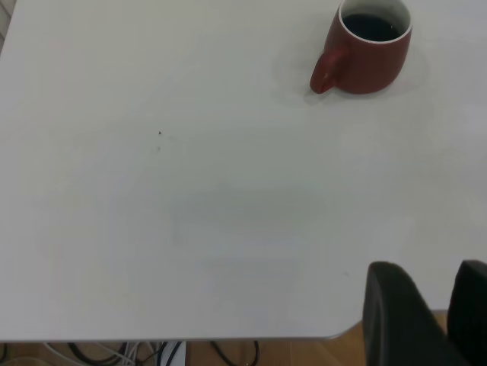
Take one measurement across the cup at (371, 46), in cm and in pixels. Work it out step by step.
Real size ≈ 9.1 cm
Edges: (324, 46), (408, 46)
Size in pixels = 408 - 324 = 84 px
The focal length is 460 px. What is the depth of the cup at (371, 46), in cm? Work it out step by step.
Distance from the camera = focal length × real size / size in pixels = 460 × 9.1 / 84 = 49.8 cm
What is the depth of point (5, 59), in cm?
61.6
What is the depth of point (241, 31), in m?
0.626
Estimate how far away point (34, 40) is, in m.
0.629
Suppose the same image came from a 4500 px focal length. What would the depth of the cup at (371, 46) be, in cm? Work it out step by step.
Distance from the camera = focal length × real size / size in pixels = 4500 × 9.1 / 84 = 487.5 cm
